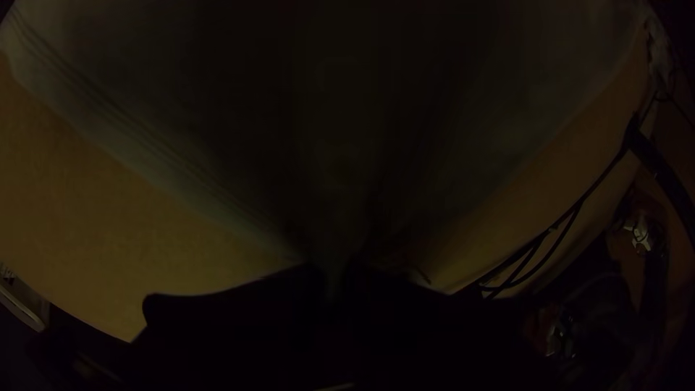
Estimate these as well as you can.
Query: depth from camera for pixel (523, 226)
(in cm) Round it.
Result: 14
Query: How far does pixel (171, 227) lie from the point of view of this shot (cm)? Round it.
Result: 8
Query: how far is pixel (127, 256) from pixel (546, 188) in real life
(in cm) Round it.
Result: 24
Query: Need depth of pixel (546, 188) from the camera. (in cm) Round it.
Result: 12
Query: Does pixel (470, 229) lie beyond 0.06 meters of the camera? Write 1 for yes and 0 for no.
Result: 1
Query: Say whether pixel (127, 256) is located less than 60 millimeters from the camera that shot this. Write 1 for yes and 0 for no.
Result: 0
